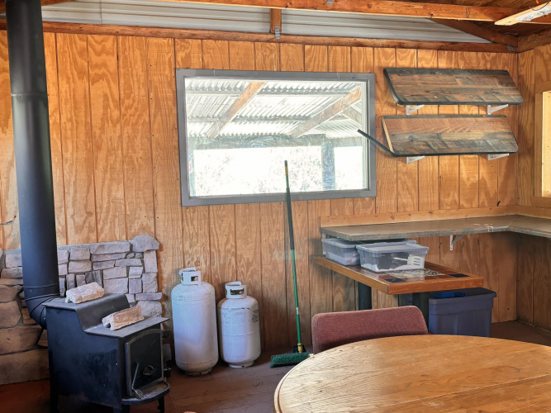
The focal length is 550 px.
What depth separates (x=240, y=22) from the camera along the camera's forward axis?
409 cm

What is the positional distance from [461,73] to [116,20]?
2769 millimetres

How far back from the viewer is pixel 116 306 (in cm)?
325

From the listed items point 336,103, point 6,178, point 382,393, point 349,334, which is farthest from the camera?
point 336,103

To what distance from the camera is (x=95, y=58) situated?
382 cm

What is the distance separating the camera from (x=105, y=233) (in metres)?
3.91

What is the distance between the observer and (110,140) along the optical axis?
388 centimetres

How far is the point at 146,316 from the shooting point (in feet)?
10.8

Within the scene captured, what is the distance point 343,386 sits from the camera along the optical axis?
1.70 meters

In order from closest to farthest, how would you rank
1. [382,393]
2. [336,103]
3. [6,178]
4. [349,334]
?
1. [382,393]
2. [349,334]
3. [6,178]
4. [336,103]

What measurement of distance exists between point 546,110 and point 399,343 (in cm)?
334

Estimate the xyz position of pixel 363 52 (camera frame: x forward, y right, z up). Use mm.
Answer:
(4392, 701, 1233)

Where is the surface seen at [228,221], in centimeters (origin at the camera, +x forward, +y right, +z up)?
(416, -36, -12)

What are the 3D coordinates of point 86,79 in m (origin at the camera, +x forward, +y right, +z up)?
(3.81, -1.31, 0.88)

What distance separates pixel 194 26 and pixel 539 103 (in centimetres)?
292

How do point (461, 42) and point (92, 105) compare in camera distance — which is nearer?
point (92, 105)

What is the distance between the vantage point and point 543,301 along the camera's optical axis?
470cm

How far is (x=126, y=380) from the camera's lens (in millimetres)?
2994

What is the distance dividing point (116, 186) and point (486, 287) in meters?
3.26

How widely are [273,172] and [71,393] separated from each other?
2102mm

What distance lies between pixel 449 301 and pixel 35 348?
281 cm

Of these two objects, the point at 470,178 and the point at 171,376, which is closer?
the point at 171,376

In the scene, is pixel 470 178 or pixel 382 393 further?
pixel 470 178
